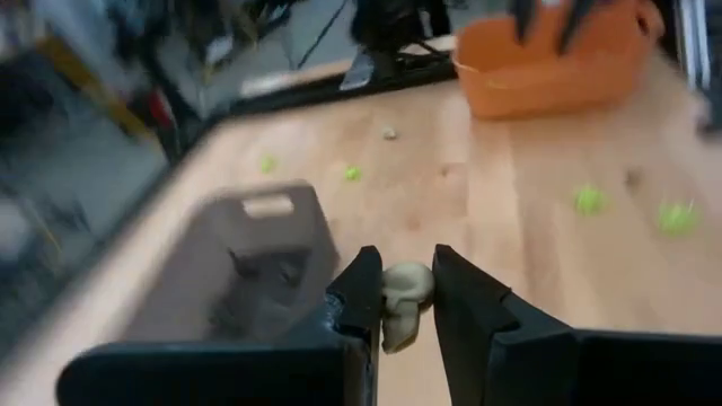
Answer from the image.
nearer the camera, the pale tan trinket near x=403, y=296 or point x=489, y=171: The pale tan trinket near x=403, y=296.
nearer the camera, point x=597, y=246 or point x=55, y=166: Point x=597, y=246.
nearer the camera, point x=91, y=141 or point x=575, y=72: Point x=575, y=72.
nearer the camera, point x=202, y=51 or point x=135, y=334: Point x=135, y=334.
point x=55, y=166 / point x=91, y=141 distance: 40.8 cm.
